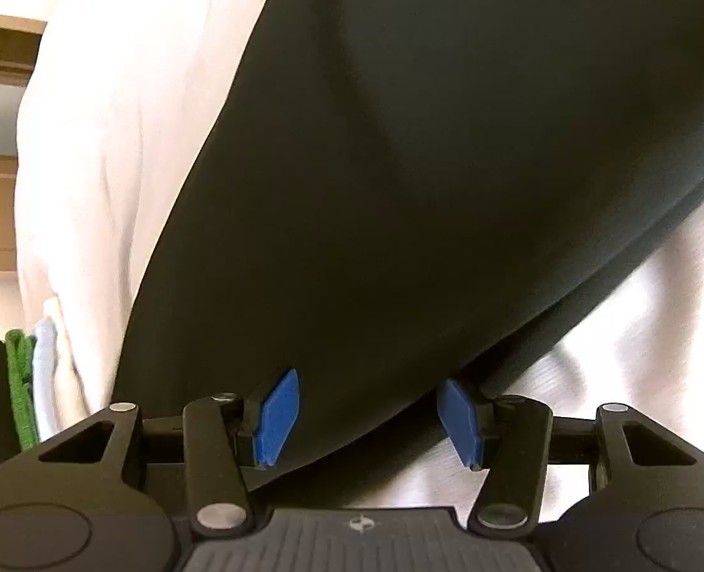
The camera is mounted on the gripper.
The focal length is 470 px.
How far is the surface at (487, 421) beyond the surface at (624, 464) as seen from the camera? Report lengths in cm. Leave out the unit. 3.1
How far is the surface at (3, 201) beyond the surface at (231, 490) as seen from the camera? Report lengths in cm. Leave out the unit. 150.5
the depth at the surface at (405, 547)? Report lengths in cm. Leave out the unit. 5.2
